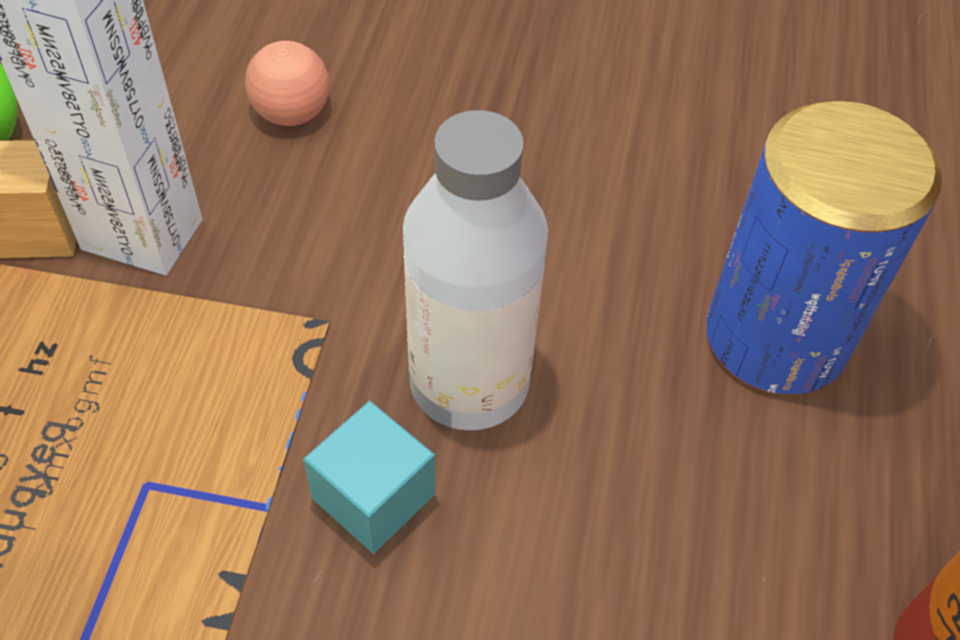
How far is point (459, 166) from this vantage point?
1.202 feet

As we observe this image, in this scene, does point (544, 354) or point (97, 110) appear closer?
point (97, 110)

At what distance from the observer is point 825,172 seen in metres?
0.408

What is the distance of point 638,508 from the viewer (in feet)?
1.513

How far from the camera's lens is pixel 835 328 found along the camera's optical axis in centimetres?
44.9

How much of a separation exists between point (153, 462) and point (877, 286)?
303 millimetres

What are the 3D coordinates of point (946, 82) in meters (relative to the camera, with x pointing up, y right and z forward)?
(0.133, 0.261, 0.617)

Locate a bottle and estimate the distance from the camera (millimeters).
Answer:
(473,275), 393 millimeters

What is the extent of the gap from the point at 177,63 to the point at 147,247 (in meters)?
0.147

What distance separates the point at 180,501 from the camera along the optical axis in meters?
0.454

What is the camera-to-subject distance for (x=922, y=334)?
517 millimetres

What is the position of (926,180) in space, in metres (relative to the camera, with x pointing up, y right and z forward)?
(0.051, 0.165, 0.407)

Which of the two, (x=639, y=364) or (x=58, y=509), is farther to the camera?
(x=639, y=364)

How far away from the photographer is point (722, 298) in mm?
480

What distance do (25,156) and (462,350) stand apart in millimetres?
228

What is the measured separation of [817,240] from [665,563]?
143mm

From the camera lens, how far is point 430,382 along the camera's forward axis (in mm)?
459

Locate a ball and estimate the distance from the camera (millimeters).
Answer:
(287, 83), 550 millimeters

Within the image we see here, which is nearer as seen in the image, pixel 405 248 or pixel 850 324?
pixel 405 248
